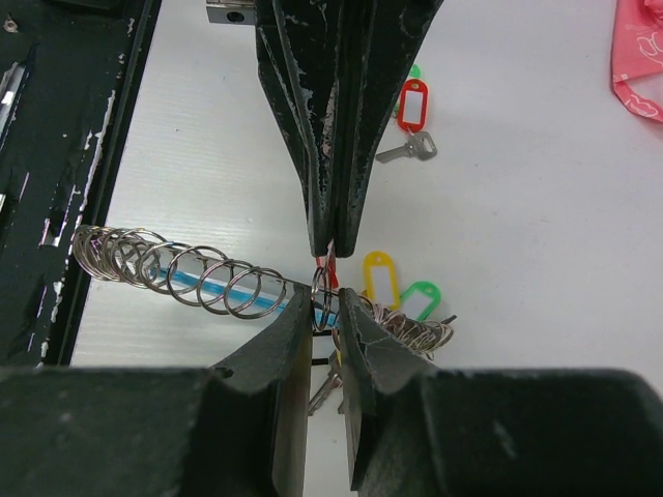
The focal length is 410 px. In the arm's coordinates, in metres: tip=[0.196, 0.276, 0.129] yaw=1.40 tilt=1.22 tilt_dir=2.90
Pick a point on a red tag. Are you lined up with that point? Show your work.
Red tag: at (415, 90)
Where the gripper would land if lowered vertically: (291, 334)
Offset right in the picture ~ 0.096 m
Offset up in the picture ~ 0.198 m
Picture right, in the arm's axes = (cos(yaw), sin(yaw)) = (cos(1.40), sin(1.40)) = (0.170, 0.985)
Picture up, in the arm's axes = (-sin(yaw), cos(yaw)) = (-0.985, 0.170)
Move = offset right * picture right + offset up * picture up = 0.096 * (0.170, 0.985) + 0.198 * (-0.985, 0.170) = (-0.179, 0.128) m
New position = tip + move = (0.196, 0.276) + (-0.179, 0.128) = (0.017, 0.404) m
Length of the move = sqrt((-0.179)**2 + 0.128**2) = 0.220 m
Lined up (within 0.02 m)? 0.220 >= 0.02, so no
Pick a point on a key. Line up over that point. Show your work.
Key: at (333, 382)
Where the gripper would land if lowered vertically: (291, 334)
Offset right in the picture ~ 0.026 m
Offset up in the picture ~ -0.030 m
Picture right, in the arm's axes = (cos(yaw), sin(yaw)) = (cos(1.40), sin(1.40)) = (0.170, 0.985)
Picture up, in the arm's axes = (-sin(yaw), cos(yaw)) = (-0.985, 0.170)
Move = offset right * picture right + offset up * picture up = 0.026 * (0.170, 0.985) + (-0.030) * (-0.985, 0.170) = (0.034, 0.021) m
New position = tip + move = (0.196, 0.276) + (0.034, 0.021) = (0.230, 0.297) m
Length of the move = sqrt(0.034**2 + 0.021**2) = 0.040 m
Lined up already (within 0.02 m)? 0.040 >= 0.02, so no
